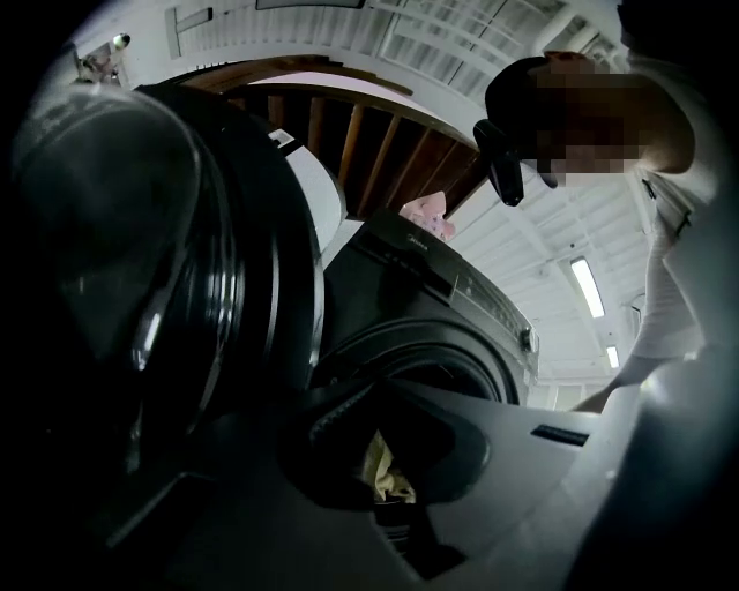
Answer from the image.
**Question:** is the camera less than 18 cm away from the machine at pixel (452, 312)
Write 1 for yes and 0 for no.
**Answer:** 0

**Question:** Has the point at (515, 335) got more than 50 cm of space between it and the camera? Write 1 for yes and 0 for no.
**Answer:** 0

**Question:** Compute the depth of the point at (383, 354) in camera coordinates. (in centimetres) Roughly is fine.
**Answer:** 24 cm.

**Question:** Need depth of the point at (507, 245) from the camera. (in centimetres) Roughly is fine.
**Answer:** 187 cm.

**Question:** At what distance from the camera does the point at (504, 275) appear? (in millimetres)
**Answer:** 2295 mm.

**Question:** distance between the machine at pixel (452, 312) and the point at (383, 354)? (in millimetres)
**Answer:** 137 mm.

